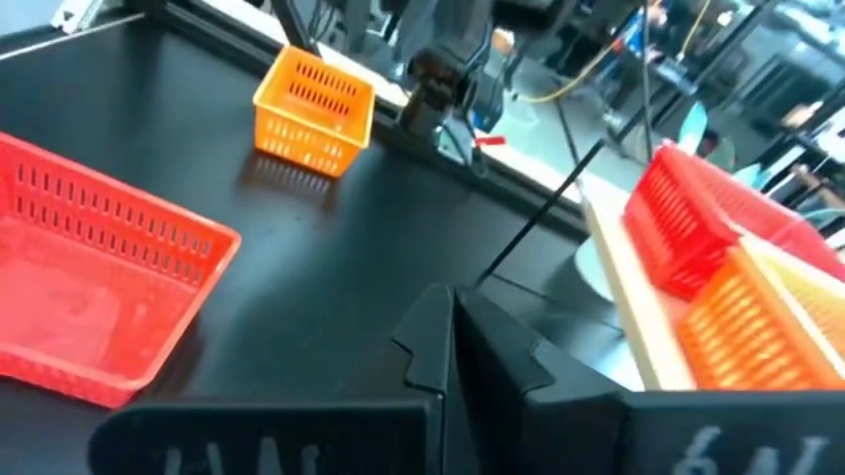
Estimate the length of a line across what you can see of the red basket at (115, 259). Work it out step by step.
Actual size ≈ 11.7 cm
Opposite edges: (36, 385), (122, 183)
Size in the image = sqrt((122 - 36)^2 + (385 - 183)^2) = 220 px
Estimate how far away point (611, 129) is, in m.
3.649
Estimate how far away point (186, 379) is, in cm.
25.6
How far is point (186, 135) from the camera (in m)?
0.400
